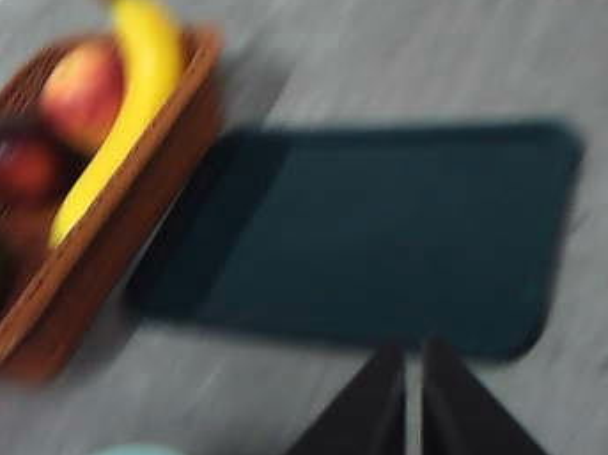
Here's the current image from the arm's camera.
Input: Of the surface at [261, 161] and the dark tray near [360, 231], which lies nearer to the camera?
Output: The dark tray near [360, 231]
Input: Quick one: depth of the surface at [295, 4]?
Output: 26.2 inches
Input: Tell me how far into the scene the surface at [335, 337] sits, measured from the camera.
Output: 16.7 inches
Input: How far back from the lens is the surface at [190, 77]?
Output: 21.2 inches
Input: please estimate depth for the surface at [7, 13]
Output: 35.9 inches
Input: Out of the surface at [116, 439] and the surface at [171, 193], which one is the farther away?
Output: The surface at [171, 193]
